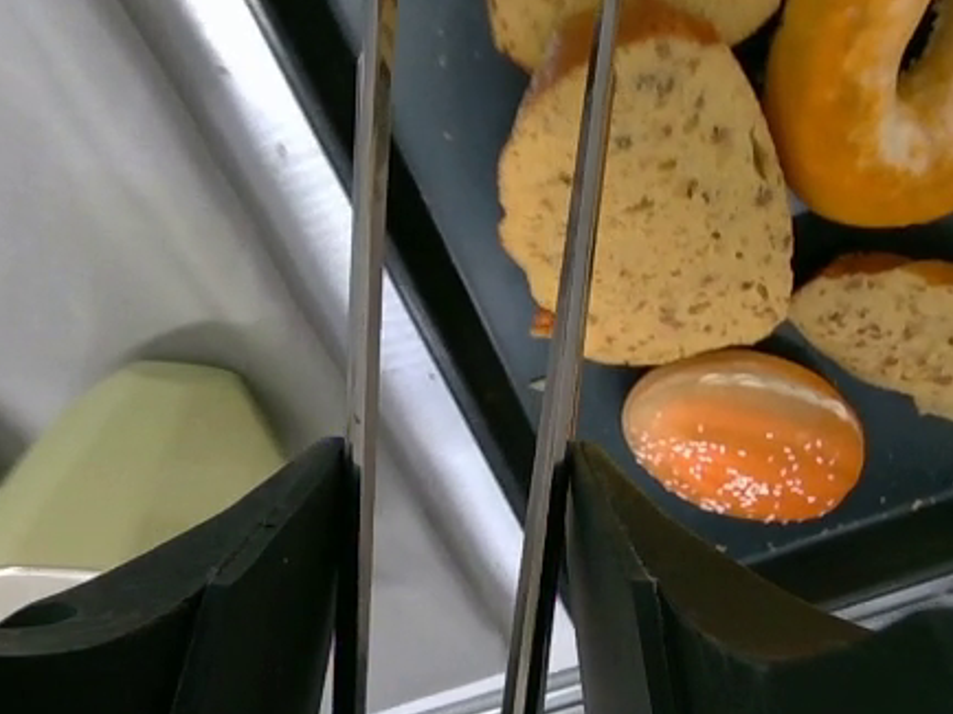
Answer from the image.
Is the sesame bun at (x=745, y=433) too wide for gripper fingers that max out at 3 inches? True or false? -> False.
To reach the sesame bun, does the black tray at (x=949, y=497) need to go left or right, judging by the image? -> left
